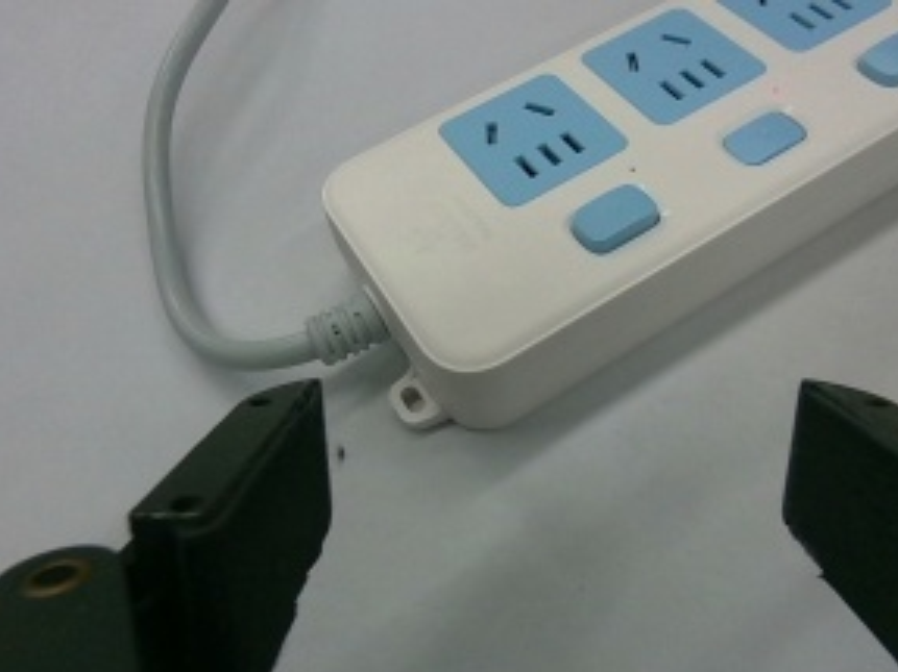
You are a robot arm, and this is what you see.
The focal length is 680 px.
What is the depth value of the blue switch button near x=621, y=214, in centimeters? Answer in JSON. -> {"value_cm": 14.5}
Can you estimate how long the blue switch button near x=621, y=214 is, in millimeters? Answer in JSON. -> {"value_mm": 19}
